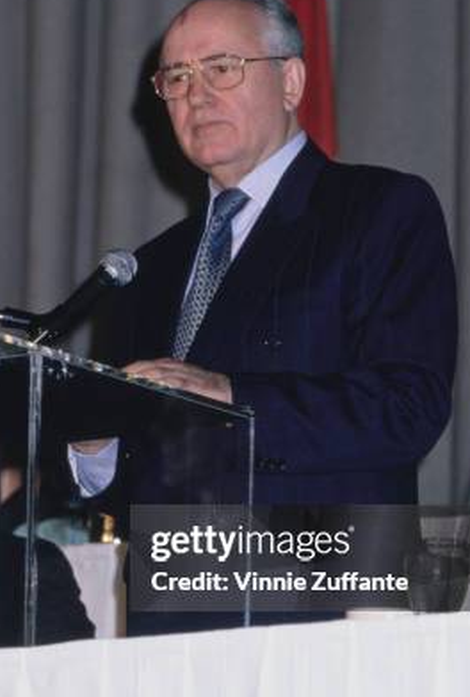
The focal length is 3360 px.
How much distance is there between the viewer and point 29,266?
1131 centimetres

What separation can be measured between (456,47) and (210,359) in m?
5.46

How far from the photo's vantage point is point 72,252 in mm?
11389

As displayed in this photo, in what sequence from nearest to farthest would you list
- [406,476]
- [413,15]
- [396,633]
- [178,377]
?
[396,633], [178,377], [406,476], [413,15]

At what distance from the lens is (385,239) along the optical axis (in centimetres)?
565

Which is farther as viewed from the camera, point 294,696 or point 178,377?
point 178,377

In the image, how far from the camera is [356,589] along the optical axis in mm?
5223

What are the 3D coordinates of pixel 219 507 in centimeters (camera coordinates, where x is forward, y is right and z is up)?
(495, -2, -23)

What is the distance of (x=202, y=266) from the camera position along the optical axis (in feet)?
19.5

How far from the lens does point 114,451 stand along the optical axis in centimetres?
495

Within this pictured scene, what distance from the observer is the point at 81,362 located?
4402 millimetres

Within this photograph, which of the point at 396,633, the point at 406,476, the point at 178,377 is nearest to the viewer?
the point at 396,633

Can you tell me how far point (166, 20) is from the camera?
1124 centimetres

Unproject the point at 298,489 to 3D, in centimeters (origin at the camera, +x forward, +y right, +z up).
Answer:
(533, 10, -22)

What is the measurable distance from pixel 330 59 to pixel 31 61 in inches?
41.7

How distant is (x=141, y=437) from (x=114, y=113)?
6.43 m

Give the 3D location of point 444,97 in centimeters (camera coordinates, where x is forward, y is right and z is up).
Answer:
(1091, 68, 81)

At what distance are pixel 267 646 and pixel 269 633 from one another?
2 cm

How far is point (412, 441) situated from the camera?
5269 mm

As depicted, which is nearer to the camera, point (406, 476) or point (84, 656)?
point (84, 656)

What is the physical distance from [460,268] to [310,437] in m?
5.65

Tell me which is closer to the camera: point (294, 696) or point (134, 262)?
point (294, 696)

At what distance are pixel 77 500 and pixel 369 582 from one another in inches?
19.8
